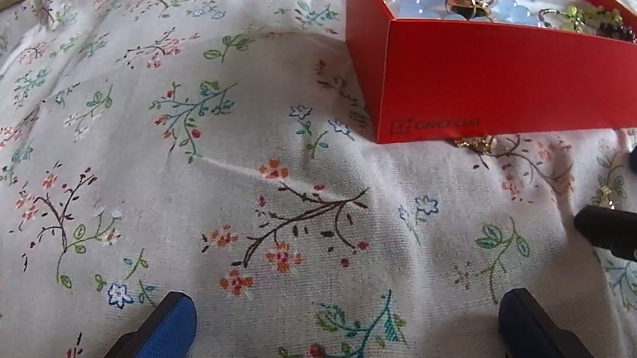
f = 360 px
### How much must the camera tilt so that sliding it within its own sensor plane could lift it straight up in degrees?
54

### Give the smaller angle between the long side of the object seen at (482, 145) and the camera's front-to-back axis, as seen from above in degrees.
82

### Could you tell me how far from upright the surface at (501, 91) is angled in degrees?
4

